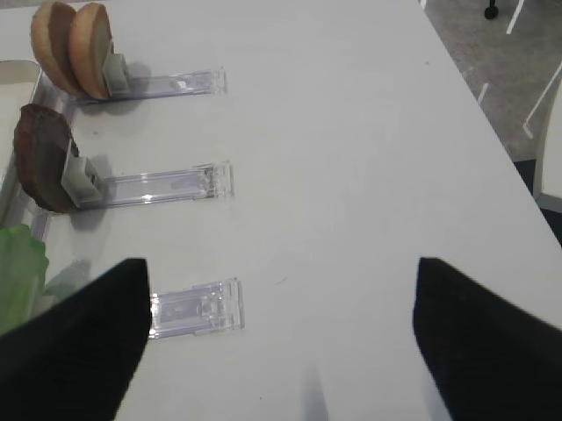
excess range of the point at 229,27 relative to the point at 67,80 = 14cm
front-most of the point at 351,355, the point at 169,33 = the point at 351,355
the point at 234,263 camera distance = 36cm
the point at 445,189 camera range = 40cm
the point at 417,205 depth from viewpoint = 39cm
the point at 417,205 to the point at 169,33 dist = 39cm
